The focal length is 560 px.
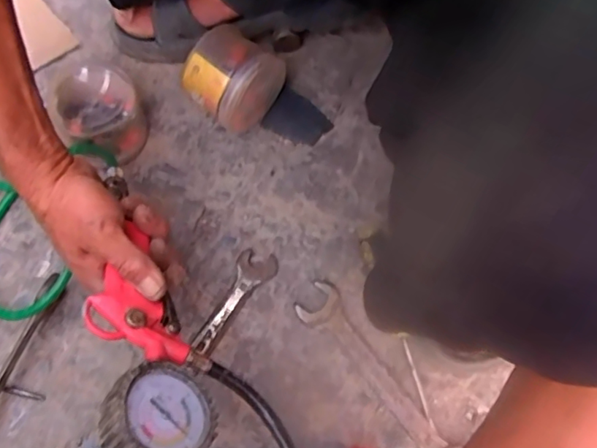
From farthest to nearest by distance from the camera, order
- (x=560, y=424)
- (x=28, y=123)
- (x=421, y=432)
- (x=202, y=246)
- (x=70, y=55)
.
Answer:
(x=70, y=55) > (x=202, y=246) > (x=421, y=432) > (x=28, y=123) > (x=560, y=424)

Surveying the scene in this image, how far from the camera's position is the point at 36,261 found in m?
0.520

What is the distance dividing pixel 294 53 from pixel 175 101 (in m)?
0.140

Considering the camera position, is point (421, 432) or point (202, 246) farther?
point (202, 246)

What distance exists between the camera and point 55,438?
464 mm

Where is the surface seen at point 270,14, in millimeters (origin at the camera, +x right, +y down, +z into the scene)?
(-31, -210, 581)

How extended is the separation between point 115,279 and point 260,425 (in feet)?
0.633

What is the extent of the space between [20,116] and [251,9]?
0.283m

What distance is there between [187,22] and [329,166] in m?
0.207

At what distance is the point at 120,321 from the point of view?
15.00 inches

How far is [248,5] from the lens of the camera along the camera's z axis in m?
0.572

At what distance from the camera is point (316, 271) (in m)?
0.541

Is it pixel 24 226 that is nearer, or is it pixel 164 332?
pixel 164 332

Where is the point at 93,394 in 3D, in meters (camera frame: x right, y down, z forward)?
(-0.185, 0.154, 0.486)

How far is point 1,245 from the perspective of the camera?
1.700 feet

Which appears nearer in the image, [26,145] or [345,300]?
[26,145]

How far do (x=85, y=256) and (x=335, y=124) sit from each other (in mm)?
317

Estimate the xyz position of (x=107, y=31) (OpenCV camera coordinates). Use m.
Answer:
(-0.212, -0.212, 0.617)

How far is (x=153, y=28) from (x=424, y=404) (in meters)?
0.459

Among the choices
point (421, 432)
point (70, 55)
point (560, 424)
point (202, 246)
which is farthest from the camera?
point (70, 55)

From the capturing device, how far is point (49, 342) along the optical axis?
49.2 cm

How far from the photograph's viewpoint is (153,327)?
0.394m

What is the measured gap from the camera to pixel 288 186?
57.5 cm
